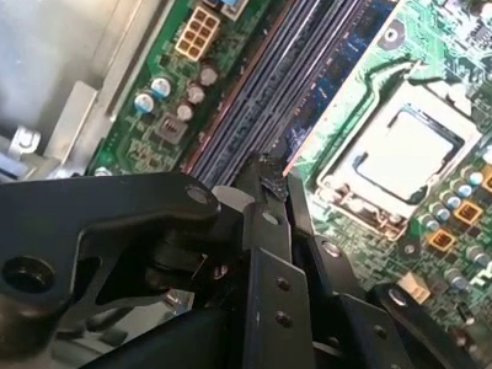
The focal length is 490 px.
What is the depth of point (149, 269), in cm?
10.6
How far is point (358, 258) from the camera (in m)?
0.251
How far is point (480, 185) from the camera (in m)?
0.228
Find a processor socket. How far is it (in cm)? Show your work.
Location: (413, 140)
Endpoints: (348, 215), (447, 97)
Size in the image = sqrt((447 - 348)^2 + (215 - 97)^2) = 154 px
Real size: about 6.8 cm
Depth = focal length * real size / size in the image = 490 * 6.8 / 154 = 21.6 cm
